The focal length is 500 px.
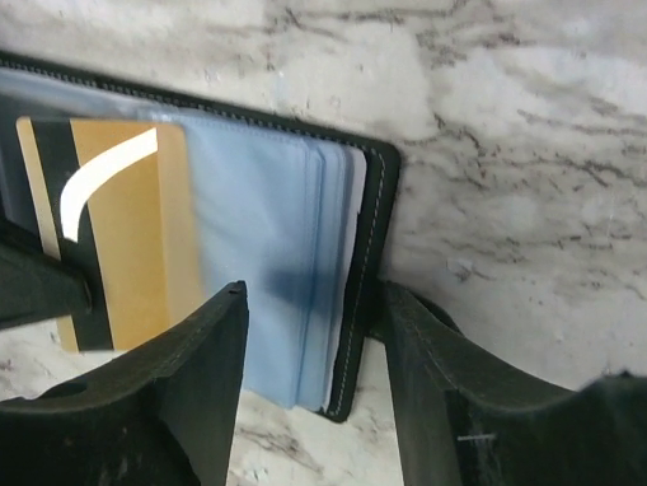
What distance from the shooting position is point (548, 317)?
13.6cm

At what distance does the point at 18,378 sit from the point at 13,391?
0.047 feet

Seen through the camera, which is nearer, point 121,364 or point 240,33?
point 121,364

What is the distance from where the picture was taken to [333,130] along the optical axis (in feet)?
0.453

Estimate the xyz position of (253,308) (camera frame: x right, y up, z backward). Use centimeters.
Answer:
(-2.3, -2.1, -16.5)

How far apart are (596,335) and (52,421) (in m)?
0.131

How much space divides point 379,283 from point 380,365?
3.2 cm

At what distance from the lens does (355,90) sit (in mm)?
131

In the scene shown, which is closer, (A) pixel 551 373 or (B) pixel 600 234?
(B) pixel 600 234

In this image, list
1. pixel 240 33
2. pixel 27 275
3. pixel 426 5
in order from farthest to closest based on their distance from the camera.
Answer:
1. pixel 27 275
2. pixel 240 33
3. pixel 426 5

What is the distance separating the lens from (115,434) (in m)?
0.061

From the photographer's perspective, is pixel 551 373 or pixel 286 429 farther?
pixel 286 429

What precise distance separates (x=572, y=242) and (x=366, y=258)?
0.183 feet

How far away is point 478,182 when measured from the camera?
0.421ft

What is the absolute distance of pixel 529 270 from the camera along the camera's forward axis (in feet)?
0.436

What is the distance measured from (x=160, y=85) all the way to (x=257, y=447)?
148 mm

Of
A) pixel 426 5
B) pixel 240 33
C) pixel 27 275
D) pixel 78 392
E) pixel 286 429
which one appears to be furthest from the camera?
pixel 286 429

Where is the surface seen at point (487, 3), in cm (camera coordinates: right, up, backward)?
(3.7, 5.5, -11.0)

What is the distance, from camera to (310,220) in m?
0.144

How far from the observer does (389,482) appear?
18.9 centimetres

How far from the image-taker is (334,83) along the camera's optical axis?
0.132 meters

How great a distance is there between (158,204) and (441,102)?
9.4 cm

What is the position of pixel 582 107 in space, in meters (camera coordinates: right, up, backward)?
(0.060, 0.031, -0.112)
